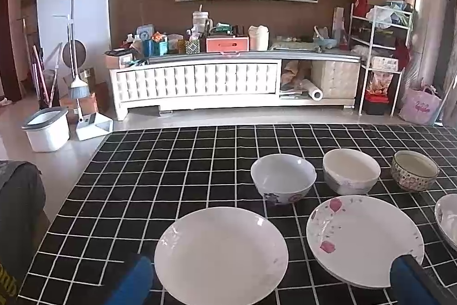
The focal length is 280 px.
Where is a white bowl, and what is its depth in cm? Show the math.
Pixel: (283, 177)
Opposite edges: (252, 178), (315, 178)
Size in the image = 315 - 252 = 63 px
Actual size ≈ 11.1 cm
Distance from the camera = focal length · actual size / size in the image = 280 · 11.1 / 63 = 49.3 cm
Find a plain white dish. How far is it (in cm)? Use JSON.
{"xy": [222, 258], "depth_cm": 38.2}
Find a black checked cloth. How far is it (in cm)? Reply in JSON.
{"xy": [146, 177], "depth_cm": 53.9}
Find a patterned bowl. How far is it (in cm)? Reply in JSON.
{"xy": [414, 172], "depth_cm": 52.2}
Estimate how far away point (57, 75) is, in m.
1.639
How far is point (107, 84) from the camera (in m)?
1.914
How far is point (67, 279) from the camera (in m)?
0.316
